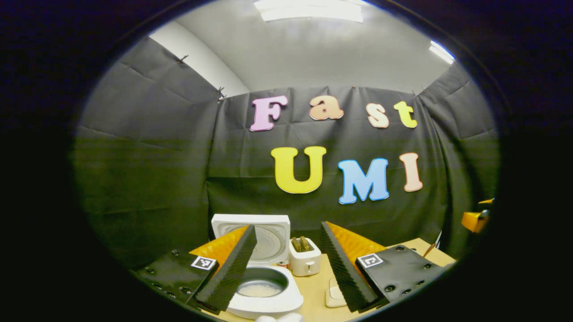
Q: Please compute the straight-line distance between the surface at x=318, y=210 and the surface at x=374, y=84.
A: 275.0 centimetres
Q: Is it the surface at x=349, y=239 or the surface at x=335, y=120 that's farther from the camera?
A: The surface at x=335, y=120
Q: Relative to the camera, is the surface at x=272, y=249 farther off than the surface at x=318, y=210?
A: No
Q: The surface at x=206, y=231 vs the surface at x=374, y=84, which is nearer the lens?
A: The surface at x=206, y=231
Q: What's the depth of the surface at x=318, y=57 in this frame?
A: 167.6 centimetres
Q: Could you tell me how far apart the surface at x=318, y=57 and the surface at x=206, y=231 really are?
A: 289.5 centimetres
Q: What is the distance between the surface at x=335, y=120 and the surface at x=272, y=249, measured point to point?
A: 98.4 centimetres
